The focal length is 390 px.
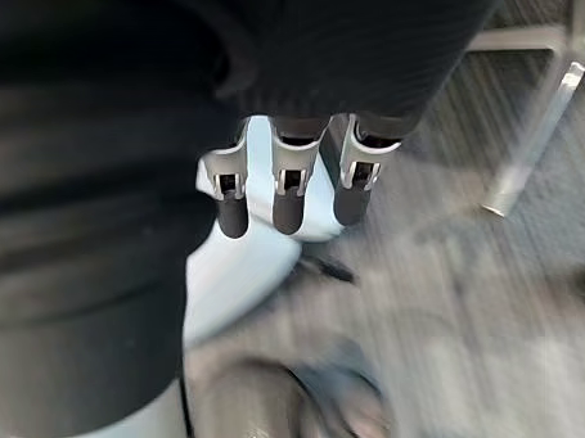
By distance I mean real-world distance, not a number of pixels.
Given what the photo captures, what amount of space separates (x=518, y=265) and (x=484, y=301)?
6.8cm

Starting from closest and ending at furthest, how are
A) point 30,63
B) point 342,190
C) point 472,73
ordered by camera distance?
point 30,63 < point 342,190 < point 472,73

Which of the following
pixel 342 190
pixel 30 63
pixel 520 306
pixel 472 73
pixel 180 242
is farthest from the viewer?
pixel 472 73

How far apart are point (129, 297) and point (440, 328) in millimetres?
617

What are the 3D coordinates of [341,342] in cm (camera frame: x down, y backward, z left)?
(22.1, -68.6, -8.6)

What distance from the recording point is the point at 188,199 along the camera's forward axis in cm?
6.4

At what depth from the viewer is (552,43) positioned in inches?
21.43

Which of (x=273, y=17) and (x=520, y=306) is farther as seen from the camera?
(x=520, y=306)

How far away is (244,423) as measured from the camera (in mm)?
766

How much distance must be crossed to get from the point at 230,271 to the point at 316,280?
0.852ft

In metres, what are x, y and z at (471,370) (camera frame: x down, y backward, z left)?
(0.220, -0.565, -0.257)

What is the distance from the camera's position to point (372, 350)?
25.63 inches

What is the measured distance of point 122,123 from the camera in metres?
0.05

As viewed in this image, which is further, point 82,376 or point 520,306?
point 520,306

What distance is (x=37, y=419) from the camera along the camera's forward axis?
58mm

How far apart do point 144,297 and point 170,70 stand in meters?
0.04

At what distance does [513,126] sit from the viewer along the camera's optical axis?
613 mm

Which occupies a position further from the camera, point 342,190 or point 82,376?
point 342,190

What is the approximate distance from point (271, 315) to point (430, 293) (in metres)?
0.32

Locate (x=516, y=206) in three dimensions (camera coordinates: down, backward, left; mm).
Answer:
(-16, -587, -320)

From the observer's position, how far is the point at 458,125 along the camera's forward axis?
0.66 meters

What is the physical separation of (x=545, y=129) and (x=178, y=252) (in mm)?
632

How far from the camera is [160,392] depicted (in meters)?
0.07
